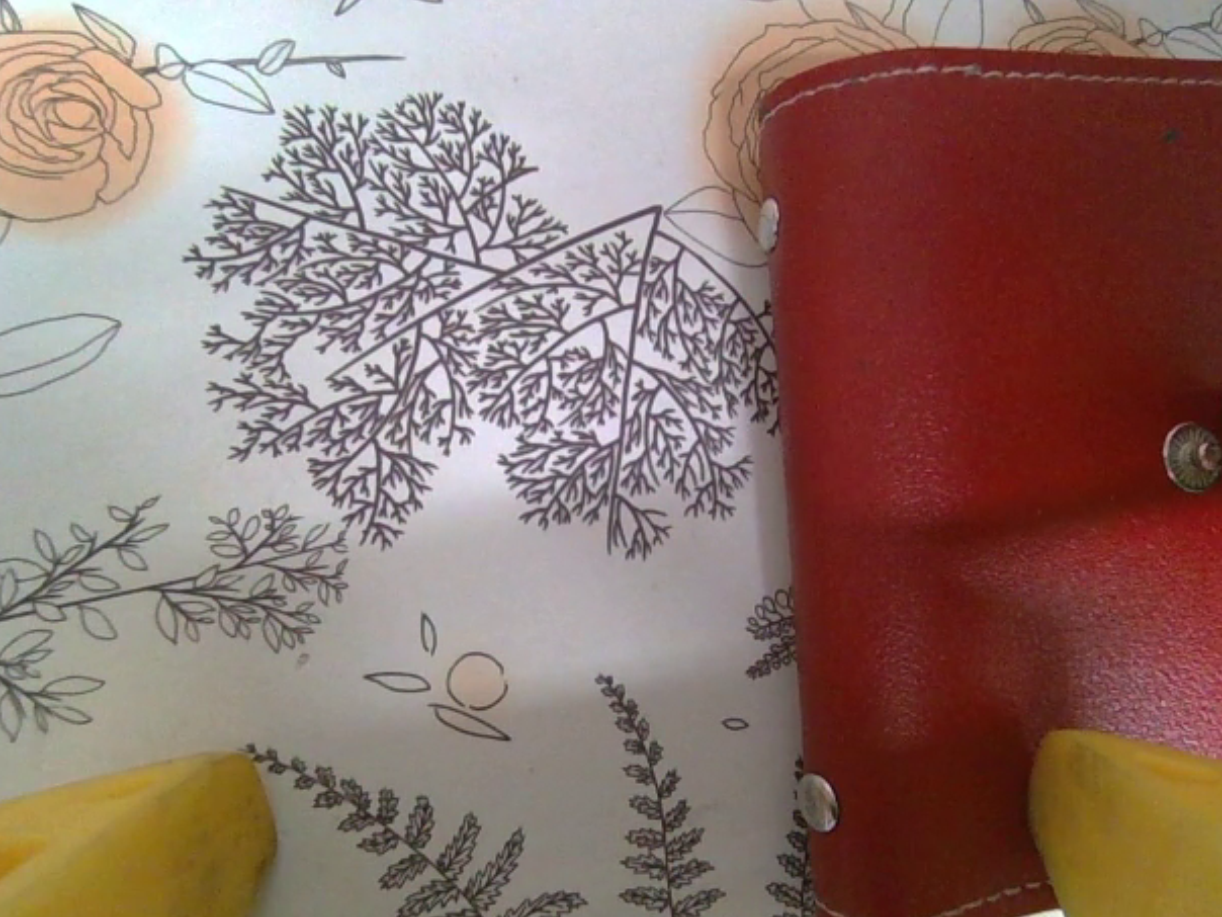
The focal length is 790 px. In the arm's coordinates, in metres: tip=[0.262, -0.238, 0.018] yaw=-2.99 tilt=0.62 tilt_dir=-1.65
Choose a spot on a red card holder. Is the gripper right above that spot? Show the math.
Red card holder: pixel (1018, 252)
Going straight down, the gripper lands at: (630, 763)
Offset right in the picture ≈ 0.044 m
Offset up in the picture ≈ 0.061 m
Picture right, in the arm's axes = (cos(yaw), sin(yaw)) = (cos(-2.99), sin(-2.99)) = (-0.989, -0.151)
Picture up, in the arm's axes = (-sin(yaw), cos(yaw)) = (0.151, -0.989)
Move = offset right × picture right + offset up × picture up = 0.044 × (-0.989, -0.151) + 0.061 × (0.151, -0.989) = (-0.034, -0.067) m
Target = tip + move = (0.262, -0.238) + (-0.034, -0.067) = (0.228, -0.305) m
Length of the move = √((-0.034)² + (-0.067)²) = 0.075 m
Lined up (within 0.02 m)? 0.075 ≥ 0.02, so no
